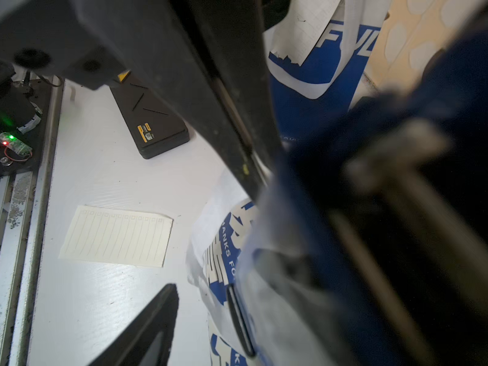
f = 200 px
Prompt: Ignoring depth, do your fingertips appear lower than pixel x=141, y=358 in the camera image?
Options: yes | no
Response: no

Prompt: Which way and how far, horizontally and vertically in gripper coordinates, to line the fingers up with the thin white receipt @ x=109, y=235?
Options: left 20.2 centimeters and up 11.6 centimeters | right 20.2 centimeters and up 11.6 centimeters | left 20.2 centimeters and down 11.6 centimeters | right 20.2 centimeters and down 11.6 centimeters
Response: left 20.2 centimeters and down 11.6 centimeters

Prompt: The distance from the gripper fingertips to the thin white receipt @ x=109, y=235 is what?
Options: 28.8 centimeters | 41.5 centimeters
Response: 28.8 centimeters

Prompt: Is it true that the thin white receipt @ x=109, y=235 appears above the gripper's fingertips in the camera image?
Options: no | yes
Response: yes

